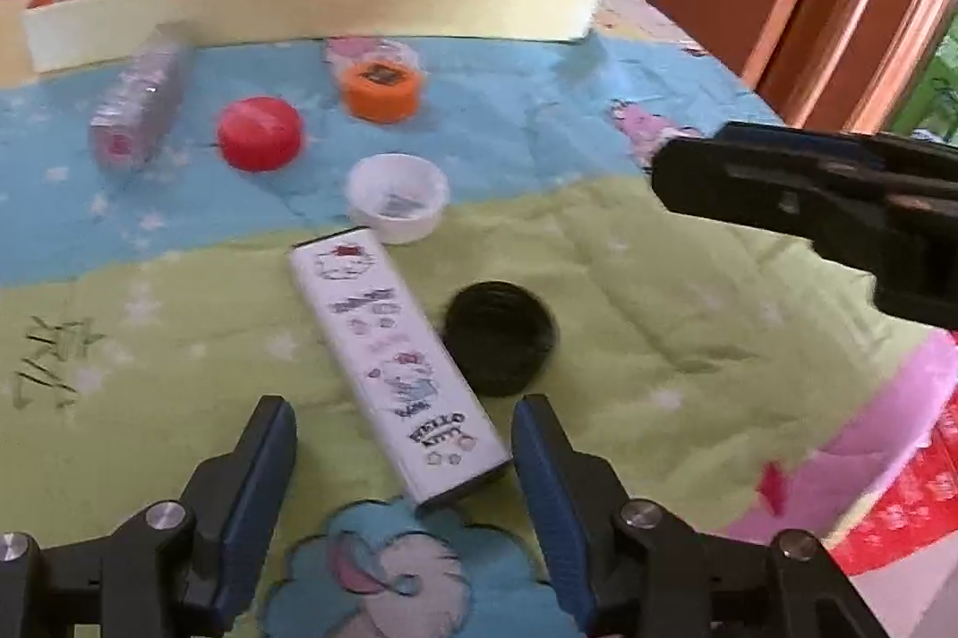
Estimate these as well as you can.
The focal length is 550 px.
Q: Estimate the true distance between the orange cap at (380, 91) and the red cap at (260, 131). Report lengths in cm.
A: 5.0 centimetres
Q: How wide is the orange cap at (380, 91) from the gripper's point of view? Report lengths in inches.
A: 1.3 inches
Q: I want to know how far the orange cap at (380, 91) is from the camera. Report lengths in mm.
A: 202 millimetres
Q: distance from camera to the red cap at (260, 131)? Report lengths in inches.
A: 7.0 inches
